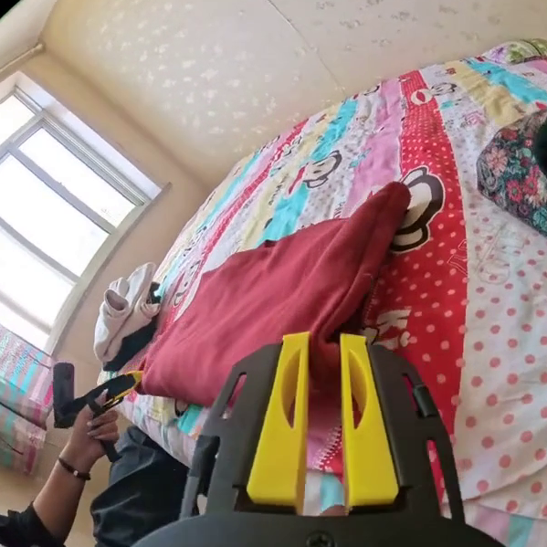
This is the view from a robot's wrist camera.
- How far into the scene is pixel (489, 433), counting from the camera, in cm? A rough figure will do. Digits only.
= 11
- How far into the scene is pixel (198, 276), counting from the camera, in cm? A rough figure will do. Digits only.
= 79
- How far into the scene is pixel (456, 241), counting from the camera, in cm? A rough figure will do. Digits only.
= 26
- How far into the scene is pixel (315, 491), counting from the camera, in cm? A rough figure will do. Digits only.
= 17
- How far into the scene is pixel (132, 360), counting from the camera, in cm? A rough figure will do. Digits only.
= 79
